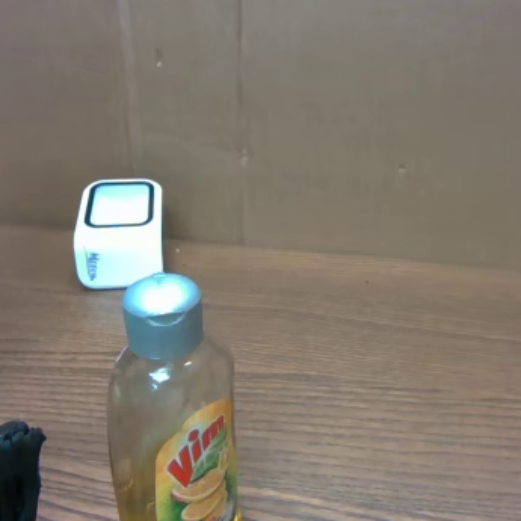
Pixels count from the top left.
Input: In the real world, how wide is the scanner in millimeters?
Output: 89 mm.
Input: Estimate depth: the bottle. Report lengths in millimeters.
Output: 199 mm.
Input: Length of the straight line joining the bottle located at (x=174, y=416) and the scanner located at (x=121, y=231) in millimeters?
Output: 359 mm.
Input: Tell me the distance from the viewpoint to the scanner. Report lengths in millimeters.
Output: 516 mm.
